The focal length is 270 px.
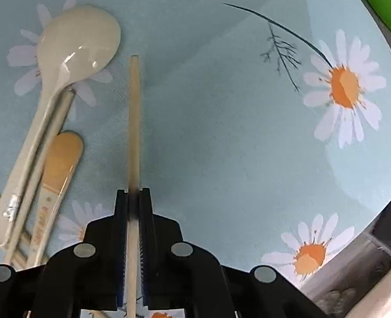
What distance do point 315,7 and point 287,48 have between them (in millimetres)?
33

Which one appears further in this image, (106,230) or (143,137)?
(143,137)

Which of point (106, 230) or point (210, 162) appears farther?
point (210, 162)

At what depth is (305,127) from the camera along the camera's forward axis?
135 mm

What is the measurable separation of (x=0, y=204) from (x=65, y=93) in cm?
8.0

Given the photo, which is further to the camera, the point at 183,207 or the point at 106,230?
the point at 183,207

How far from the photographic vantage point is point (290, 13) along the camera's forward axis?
12.4 centimetres

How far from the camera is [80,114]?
128mm

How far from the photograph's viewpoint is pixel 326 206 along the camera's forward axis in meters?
0.142

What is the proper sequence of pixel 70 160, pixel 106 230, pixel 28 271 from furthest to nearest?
pixel 70 160 > pixel 106 230 > pixel 28 271

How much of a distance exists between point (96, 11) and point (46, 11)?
0.106 ft

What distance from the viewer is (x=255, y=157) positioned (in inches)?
5.35

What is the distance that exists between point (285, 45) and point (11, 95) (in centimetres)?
15.6

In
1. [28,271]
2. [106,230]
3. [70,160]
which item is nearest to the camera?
[28,271]

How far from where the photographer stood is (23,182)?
4.95 inches

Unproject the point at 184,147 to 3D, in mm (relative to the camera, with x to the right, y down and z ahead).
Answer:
(-6, -6, 133)

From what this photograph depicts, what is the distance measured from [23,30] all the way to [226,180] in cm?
14.2

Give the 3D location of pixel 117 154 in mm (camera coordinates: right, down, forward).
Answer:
(-39, -2, 133)

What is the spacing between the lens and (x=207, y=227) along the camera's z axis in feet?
0.462

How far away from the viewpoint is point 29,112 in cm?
12.7

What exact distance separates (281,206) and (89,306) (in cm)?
10.8

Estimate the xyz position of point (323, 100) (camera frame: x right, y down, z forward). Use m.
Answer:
(0.071, -0.029, 0.133)

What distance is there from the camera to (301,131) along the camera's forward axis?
0.135 m
